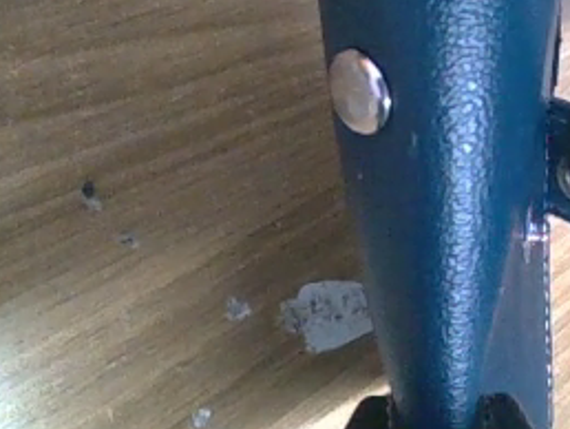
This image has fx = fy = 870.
Depth to the spot at (317, 377), please. Roughly is fine.
approx. 0.16 meters

Out of the spot at (204, 3) and the spot at (431, 204), which one is the farther away?
the spot at (204, 3)

I want to know how far the spot at (191, 224) is from the camera. Roughly is fine.
approx. 0.14 meters

Q: distance between the spot at (431, 204) and the spot at (173, 259)? Roughly is fine.
approx. 0.07 meters

